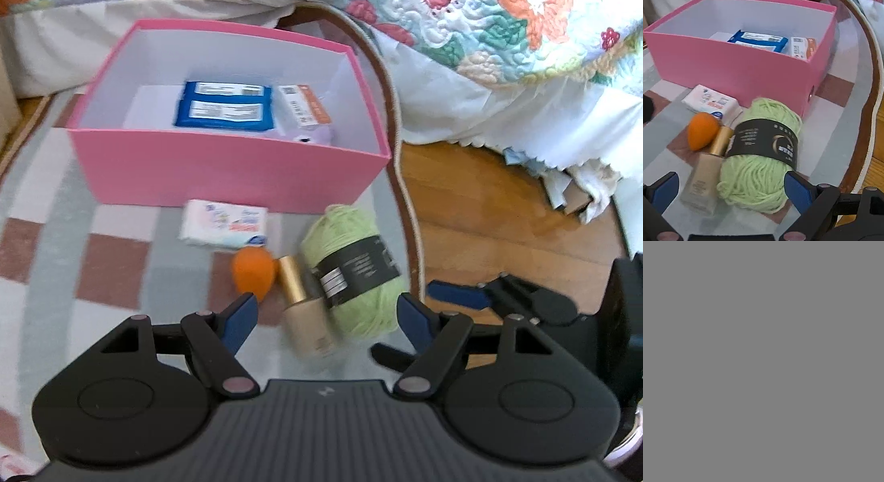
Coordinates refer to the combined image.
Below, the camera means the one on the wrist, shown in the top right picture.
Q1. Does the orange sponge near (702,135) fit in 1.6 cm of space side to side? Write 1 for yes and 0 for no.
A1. 0

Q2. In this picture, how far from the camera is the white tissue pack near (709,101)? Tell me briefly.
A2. Maybe 31.4 cm.

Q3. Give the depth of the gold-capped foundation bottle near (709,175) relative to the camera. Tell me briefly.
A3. It's about 22.5 cm away.

